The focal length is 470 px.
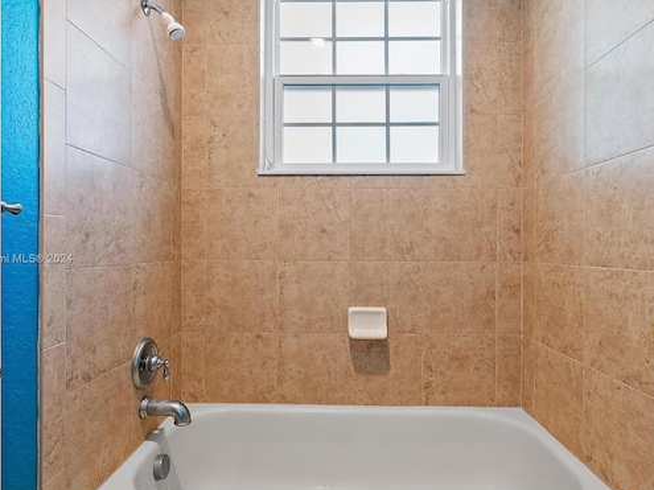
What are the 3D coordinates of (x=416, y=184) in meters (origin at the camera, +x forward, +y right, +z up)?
(2.02, 0.39, 0.26)

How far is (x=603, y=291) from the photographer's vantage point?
139cm

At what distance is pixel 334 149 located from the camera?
7.14 feet

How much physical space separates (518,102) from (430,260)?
2.57 feet

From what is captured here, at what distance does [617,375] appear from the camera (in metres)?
1.30

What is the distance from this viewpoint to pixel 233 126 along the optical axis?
80.9 inches

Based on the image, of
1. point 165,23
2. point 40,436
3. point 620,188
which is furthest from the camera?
point 165,23

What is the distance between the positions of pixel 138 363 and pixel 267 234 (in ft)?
2.47

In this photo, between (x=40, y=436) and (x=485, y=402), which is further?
(x=485, y=402)

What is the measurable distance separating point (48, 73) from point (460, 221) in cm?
156

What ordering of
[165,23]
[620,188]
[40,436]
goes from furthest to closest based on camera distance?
[165,23] > [620,188] > [40,436]

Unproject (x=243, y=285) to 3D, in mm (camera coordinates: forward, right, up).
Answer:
(2040, -366, -181)

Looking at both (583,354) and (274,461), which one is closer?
(583,354)

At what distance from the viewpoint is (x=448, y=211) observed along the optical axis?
202 centimetres

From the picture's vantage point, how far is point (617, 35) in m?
1.34

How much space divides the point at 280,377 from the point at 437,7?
182 cm

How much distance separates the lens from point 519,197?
6.63ft

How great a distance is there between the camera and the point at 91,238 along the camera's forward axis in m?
1.30

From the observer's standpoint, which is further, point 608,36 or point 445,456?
point 445,456

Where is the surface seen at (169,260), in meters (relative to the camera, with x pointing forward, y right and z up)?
(1.90, -0.64, -0.07)

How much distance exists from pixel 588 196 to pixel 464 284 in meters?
0.67

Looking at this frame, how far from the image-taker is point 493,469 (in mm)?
1866

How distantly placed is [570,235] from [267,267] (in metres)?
1.19
